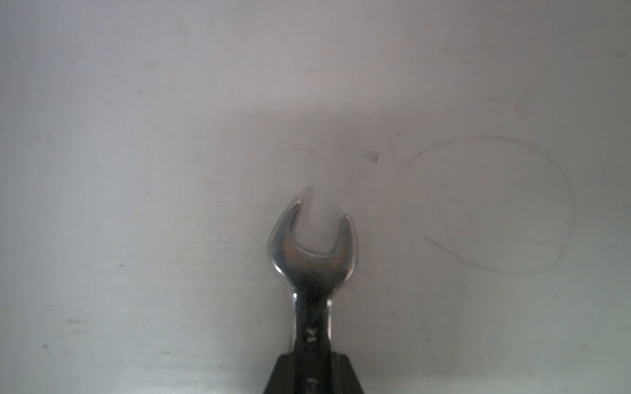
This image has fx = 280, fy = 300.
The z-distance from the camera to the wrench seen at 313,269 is 89 mm.
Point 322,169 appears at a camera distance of 93 mm.
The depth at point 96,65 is 87 mm.
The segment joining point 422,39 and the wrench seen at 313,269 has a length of 80 mm.
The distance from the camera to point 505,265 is 96 mm.
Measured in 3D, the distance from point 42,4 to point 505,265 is 169 mm.
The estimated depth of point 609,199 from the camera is 98 mm.
